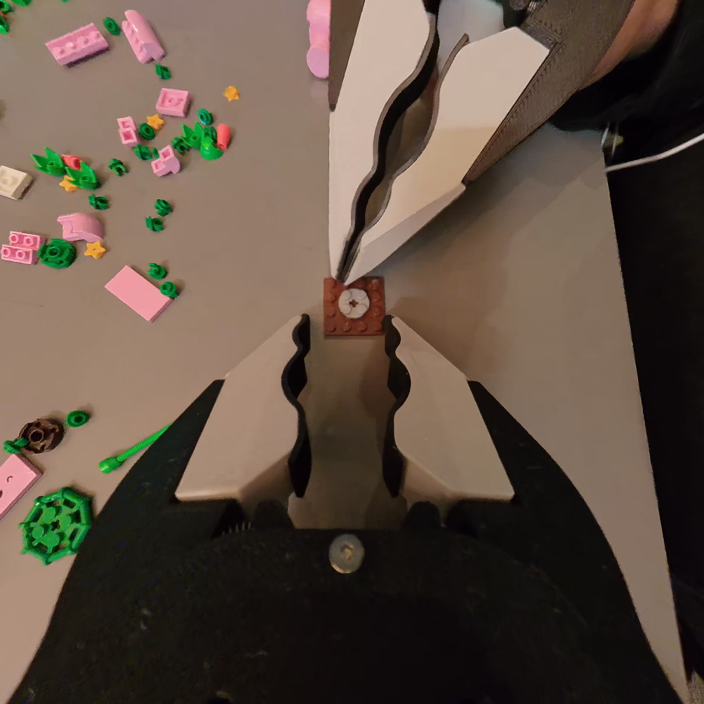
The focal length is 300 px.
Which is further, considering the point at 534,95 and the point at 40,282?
the point at 40,282

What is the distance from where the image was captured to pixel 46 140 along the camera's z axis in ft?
0.587

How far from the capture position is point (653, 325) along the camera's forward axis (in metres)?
0.152

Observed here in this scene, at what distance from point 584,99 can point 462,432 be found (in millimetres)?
228

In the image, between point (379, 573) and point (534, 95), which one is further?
point (534, 95)

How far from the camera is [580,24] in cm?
8.6

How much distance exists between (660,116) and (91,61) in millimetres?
358

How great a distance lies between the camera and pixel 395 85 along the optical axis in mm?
104

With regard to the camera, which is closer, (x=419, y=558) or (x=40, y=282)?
(x=419, y=558)

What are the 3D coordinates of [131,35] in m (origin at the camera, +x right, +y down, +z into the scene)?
(-0.144, -0.207, 0.193)

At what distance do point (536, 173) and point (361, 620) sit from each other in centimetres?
23.3

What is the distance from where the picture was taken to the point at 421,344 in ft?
0.369

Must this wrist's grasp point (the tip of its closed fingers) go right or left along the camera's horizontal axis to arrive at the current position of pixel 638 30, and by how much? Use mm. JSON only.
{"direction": "right", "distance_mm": 121}

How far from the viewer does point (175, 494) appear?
0.206 ft

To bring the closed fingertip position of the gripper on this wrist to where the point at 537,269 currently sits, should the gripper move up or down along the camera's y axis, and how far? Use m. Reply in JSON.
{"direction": "up", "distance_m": 0.033}

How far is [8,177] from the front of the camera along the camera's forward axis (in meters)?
0.168

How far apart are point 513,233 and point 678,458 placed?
5.45 inches

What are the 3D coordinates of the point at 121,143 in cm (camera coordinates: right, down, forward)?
(-14.0, -12.7, 18.0)

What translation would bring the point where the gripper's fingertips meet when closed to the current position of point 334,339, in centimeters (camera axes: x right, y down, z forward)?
(-0.9, 0.8, 0.3)

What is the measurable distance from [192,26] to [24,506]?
0.998 ft

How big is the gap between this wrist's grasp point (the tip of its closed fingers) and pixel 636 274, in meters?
0.161

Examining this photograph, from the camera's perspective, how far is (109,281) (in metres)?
0.156

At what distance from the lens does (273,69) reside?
196 millimetres

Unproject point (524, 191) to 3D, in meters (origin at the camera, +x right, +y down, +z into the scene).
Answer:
(0.105, -0.097, 0.179)

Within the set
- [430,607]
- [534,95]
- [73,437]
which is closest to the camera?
[430,607]

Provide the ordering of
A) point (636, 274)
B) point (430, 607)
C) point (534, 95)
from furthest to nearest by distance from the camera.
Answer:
1. point (636, 274)
2. point (534, 95)
3. point (430, 607)

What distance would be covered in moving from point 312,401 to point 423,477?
0.289ft
